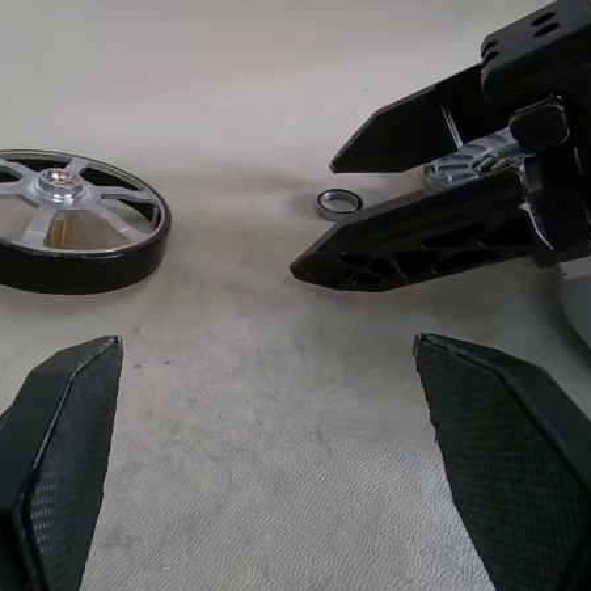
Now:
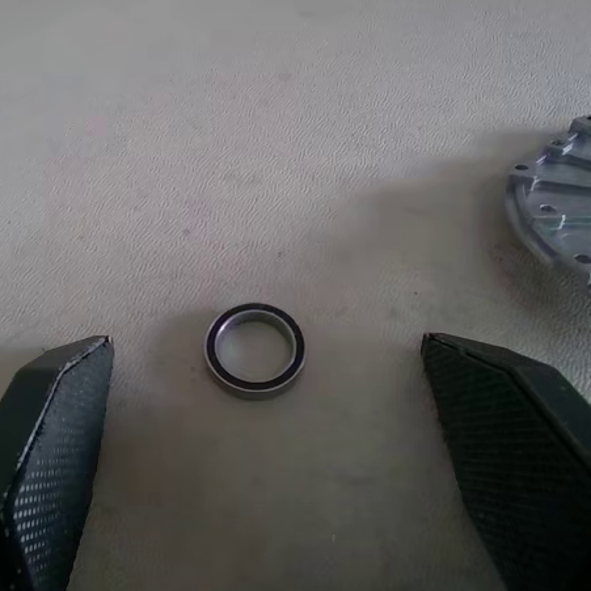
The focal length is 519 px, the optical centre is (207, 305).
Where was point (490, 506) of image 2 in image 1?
on the gripper
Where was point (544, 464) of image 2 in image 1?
on the gripper
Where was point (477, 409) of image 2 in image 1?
on the gripper
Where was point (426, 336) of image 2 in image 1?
on the gripper
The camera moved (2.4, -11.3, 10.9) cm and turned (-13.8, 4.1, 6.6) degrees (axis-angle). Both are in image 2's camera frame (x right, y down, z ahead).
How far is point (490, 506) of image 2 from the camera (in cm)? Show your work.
Match in image 1: it moves with the camera, so can't triangulate
Depth by eye ≈ 7.4 cm
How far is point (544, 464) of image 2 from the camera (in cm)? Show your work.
Match in image 1: it moves with the camera, so can't triangulate
Depth by eye ≈ 6.4 cm
